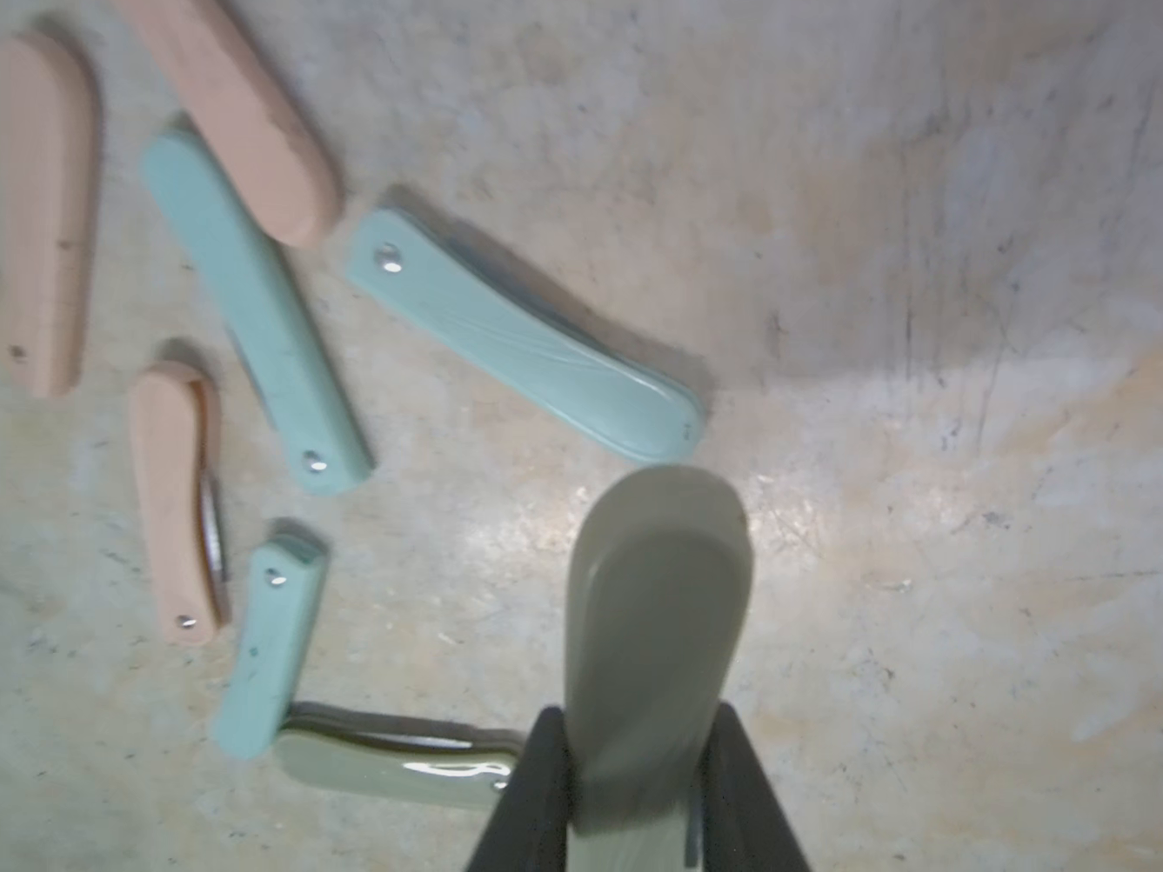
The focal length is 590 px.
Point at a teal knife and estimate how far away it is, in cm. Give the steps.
Pixel: (230, 250)
Opposite edges: (227, 325), (295, 291)
Apparent size = √((295 - 227)² + (325 - 291)²) = 76 px
Actual size ≈ 2.1 cm
Distance from the camera = focal length · actual size / apparent size = 590 · 2.1 / 76 = 16.3 cm
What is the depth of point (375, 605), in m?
0.19
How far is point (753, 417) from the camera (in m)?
0.14
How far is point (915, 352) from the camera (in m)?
0.13
